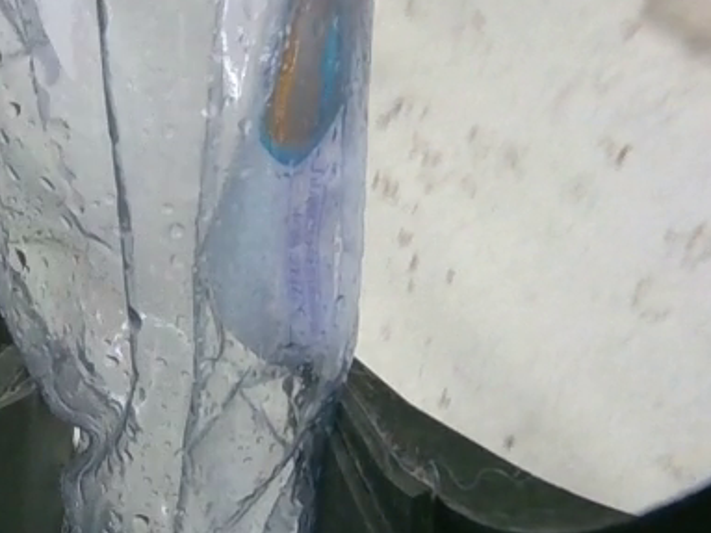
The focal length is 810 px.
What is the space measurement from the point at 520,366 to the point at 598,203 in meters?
0.11

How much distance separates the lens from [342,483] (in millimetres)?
92

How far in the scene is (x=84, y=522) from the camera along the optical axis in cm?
10.3

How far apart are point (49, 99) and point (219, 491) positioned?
52 mm

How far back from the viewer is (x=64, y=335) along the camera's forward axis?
0.09m

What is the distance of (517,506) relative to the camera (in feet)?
0.25

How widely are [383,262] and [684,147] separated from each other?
19.0 centimetres

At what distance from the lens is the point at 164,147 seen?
0.268 ft

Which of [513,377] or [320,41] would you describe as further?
[513,377]

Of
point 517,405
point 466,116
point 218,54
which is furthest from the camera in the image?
point 466,116

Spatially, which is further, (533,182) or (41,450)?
(533,182)

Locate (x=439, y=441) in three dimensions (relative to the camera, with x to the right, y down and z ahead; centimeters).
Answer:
(0.9, 2.0, 9.8)

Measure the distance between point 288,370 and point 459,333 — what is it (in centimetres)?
35.8

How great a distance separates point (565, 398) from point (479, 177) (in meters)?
0.14

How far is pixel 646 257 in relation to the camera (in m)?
0.48

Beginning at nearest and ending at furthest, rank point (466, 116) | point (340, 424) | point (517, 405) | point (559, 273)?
point (340, 424), point (517, 405), point (559, 273), point (466, 116)

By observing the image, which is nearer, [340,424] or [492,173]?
[340,424]

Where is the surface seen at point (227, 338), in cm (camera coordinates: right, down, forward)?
(-1.5, 0.8, 9.1)

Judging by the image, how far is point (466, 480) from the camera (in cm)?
8.5

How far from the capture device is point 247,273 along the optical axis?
0.09 m

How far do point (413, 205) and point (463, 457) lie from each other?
39.2 centimetres

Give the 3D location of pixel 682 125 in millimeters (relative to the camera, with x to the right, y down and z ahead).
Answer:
(188, -83, 514)

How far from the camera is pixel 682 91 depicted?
52.4cm
